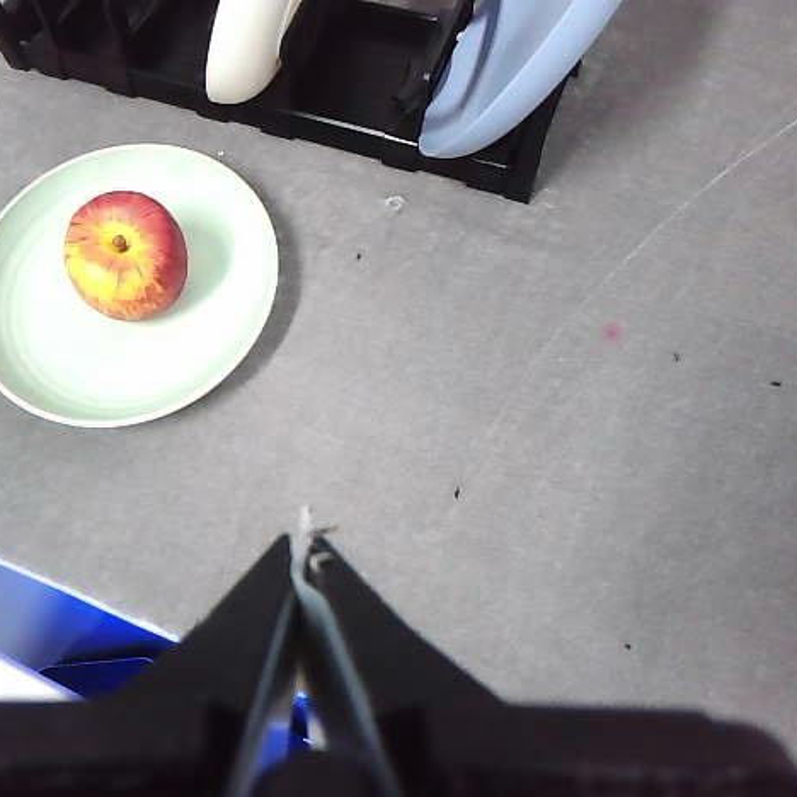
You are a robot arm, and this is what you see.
If a camera held a short fixed distance away must tile images to capture a whole object, which of the apple or the green plate located at (79, 366) would need fewer tiles?
A. the green plate
B. the apple
B

For a product photo, which of the green plate located at (79, 366) or the apple would fit in the smaller light tent?
A. the green plate
B. the apple
B

